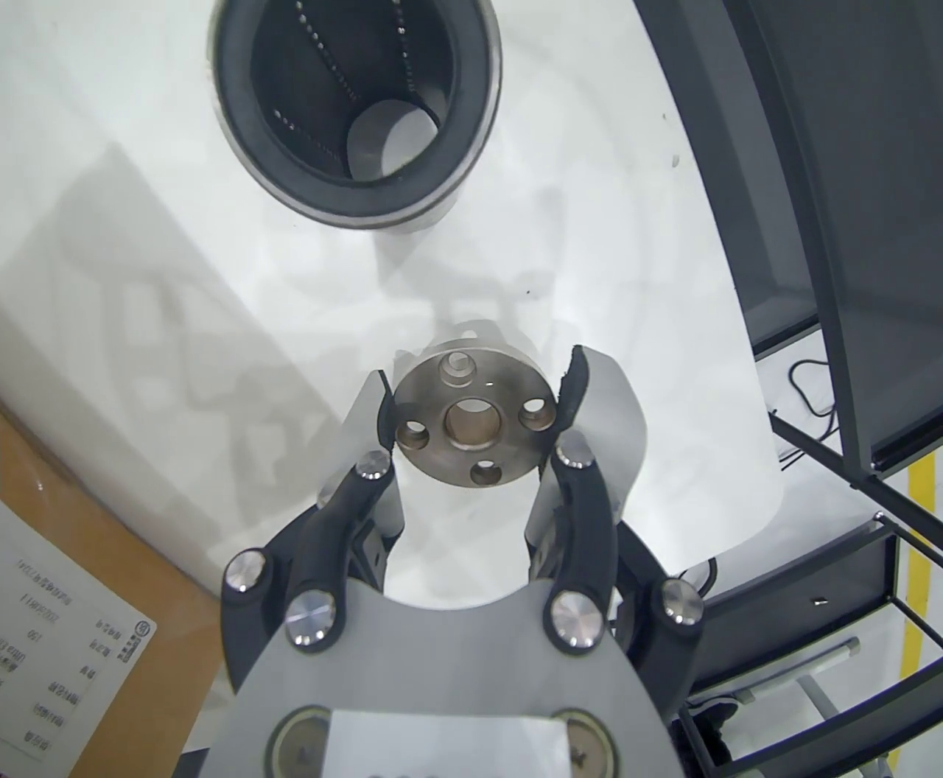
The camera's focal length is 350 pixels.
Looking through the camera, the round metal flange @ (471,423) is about 12.0 cm away.
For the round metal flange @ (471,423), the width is 5.1 cm.
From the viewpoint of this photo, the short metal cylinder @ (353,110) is 11.1 cm away.
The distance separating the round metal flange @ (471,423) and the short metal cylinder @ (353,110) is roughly 11.0 cm.
